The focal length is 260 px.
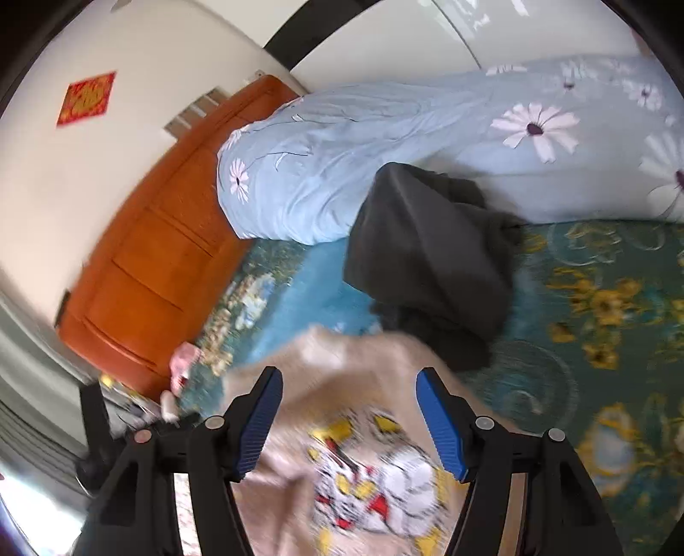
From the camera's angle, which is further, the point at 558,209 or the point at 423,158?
the point at 423,158

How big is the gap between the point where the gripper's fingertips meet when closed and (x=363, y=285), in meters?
0.209

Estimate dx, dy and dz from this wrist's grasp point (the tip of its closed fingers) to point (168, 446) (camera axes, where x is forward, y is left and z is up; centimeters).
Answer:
(-6.4, 6.2, -1.4)

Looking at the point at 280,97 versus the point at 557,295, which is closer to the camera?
the point at 557,295

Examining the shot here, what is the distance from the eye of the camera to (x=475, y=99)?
0.488 metres

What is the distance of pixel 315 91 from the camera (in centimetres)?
132.5

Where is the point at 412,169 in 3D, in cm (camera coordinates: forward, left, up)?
(31.6, -8.9, 17.4)

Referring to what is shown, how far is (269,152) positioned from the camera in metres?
0.714

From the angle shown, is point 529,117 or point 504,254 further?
point 529,117

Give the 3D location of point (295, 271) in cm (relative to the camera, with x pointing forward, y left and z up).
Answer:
(68.3, 13.3, 7.4)

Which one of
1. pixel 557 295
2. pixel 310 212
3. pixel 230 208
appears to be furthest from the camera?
pixel 230 208

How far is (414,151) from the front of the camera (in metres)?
0.492

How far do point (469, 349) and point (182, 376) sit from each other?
94.7 cm

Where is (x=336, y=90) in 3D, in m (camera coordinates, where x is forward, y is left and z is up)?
(0.905, 0.043, 0.936)

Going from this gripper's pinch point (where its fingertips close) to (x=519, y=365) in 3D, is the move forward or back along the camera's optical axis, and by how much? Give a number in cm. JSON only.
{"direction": "forward", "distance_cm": 9.7}

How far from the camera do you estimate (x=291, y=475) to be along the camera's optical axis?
298 mm

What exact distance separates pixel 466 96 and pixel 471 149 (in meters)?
0.384

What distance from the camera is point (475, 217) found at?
258mm

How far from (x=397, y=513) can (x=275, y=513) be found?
6.94 inches

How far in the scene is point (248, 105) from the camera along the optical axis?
1.022 meters

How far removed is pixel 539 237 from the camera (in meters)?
0.277

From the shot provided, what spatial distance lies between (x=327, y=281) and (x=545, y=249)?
0.417m

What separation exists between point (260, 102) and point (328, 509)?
5.207 feet

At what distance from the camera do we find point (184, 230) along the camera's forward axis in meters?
0.899

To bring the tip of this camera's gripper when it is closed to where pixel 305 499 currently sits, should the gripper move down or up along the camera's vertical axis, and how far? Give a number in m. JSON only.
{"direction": "down", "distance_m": 0.228}

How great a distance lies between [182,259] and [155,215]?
22.7cm

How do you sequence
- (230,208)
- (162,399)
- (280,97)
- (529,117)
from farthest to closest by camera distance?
(280,97), (230,208), (162,399), (529,117)
